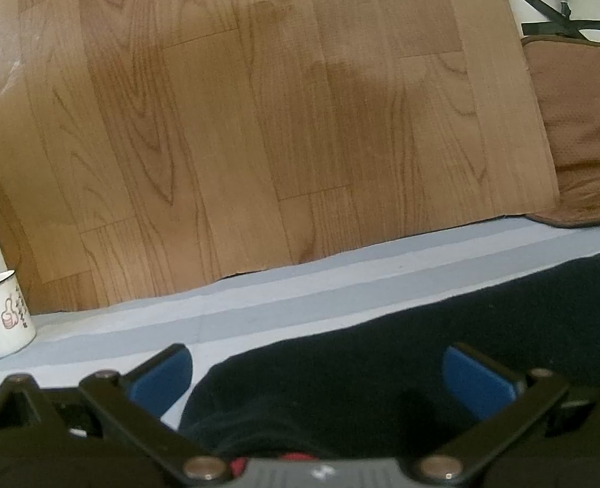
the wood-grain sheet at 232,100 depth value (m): 0.424
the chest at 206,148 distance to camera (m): Not in this picture.
